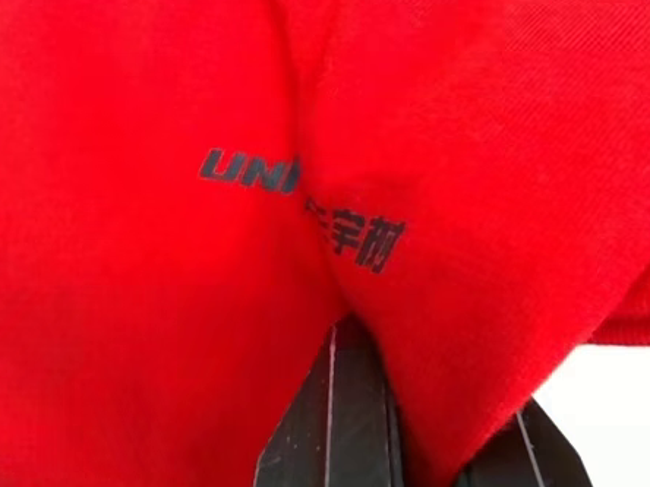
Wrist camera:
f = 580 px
How far away does the spot at (109, 417) sit from the point where this was shot? [inches] A rough figure will do. Answer in JSON.
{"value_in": 4}

How far from the camera would you say the spot at (32, 329) is? [inches] A rough figure will do. Answer in JSON.
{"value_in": 4}

Based on this photo, what's the distance between the spot at (32, 329) and the spot at (442, 183)? [inches] A rough figure will do. Answer in JSON.
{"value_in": 3}

